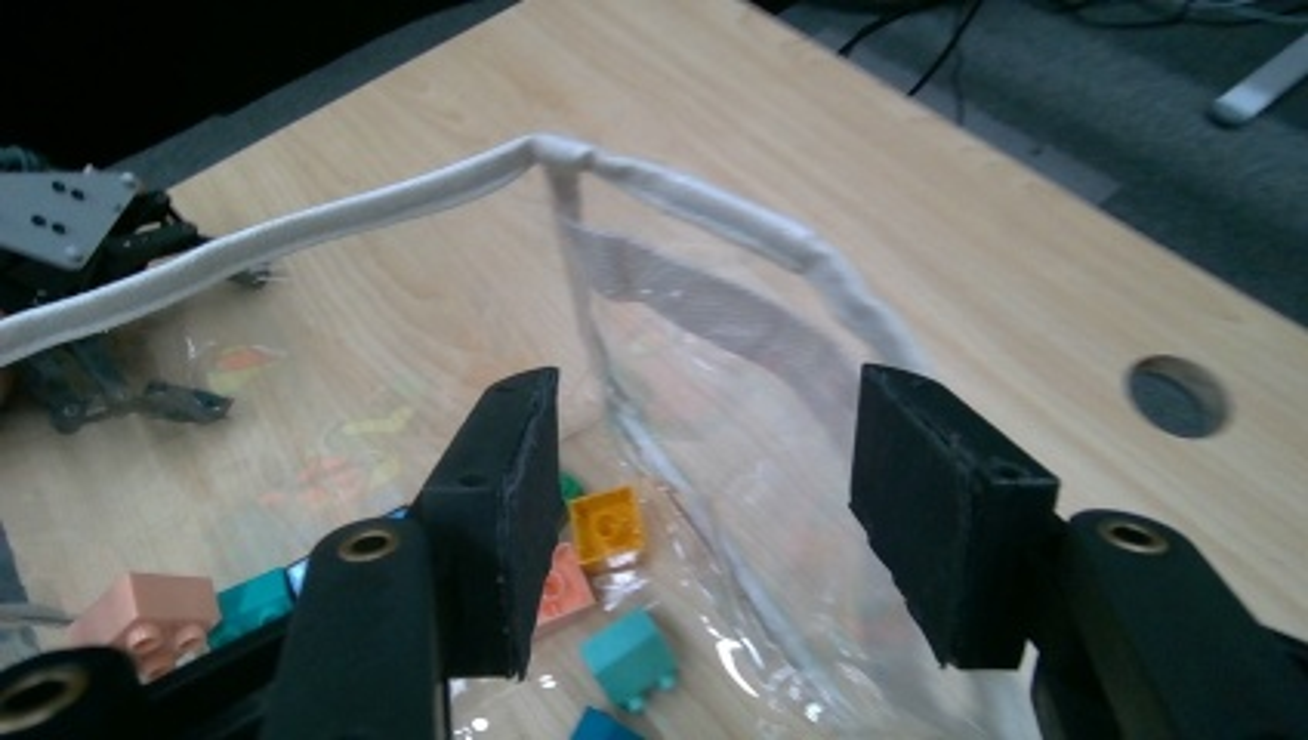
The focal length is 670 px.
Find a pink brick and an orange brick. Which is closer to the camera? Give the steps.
Pink brick: at (146, 612), depth ≈ 22.6 cm
Orange brick: at (609, 525), depth ≈ 31.7 cm
Depths: 22.6 < 31.7
Closer: pink brick
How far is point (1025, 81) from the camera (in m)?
1.419
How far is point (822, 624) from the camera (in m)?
0.305
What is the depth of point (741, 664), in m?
0.299
